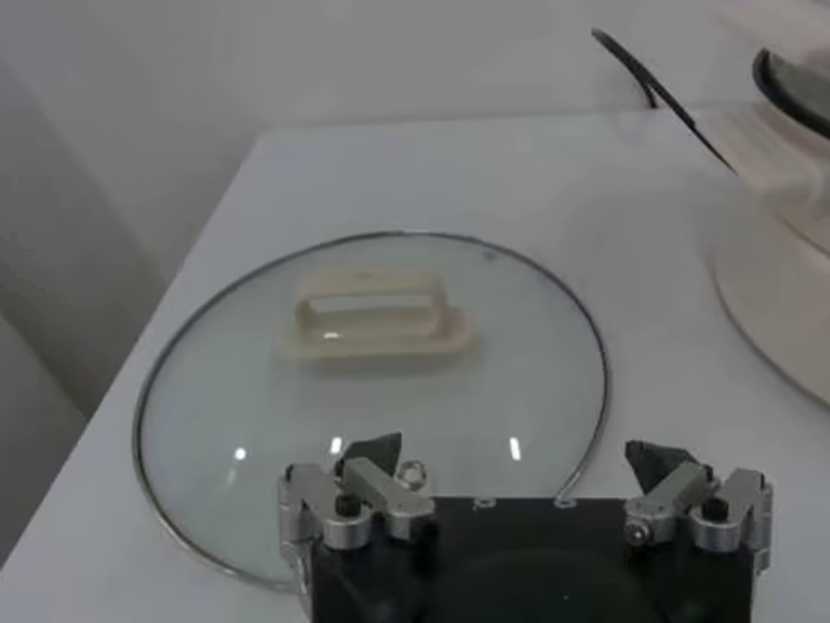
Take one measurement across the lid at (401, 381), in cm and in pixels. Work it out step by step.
Real size ≈ 26.9 cm
Opposite edges: (137, 472), (589, 318)
Apparent size = √((589 - 137)² + (472 - 318)²) = 478 px
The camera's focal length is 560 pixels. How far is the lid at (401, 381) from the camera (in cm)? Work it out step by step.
Depth = focal length × real size / apparent size = 560 × 26.9 / 478 = 31.5 cm
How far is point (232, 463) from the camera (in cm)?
28.6
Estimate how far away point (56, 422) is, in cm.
59.8
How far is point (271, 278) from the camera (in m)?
0.400
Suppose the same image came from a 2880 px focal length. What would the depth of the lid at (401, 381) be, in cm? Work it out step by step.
Depth = focal length × real size / apparent size = 2880 × 26.9 / 478 = 162.1 cm
